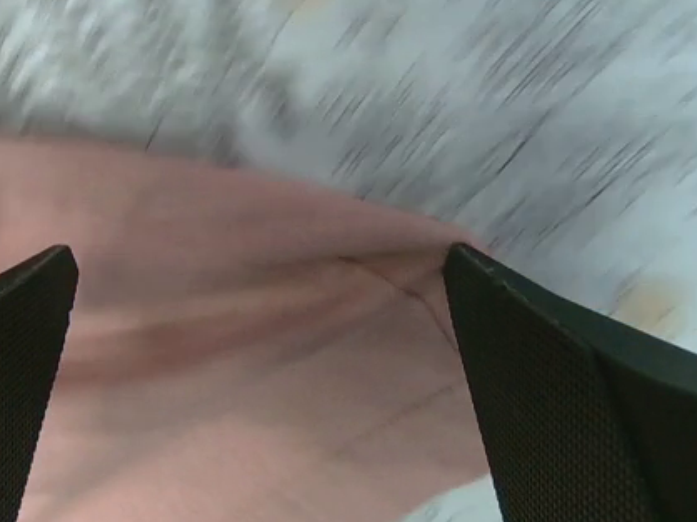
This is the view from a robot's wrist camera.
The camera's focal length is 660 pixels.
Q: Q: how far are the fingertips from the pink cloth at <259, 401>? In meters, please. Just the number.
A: 0.050
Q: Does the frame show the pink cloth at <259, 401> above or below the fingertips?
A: below
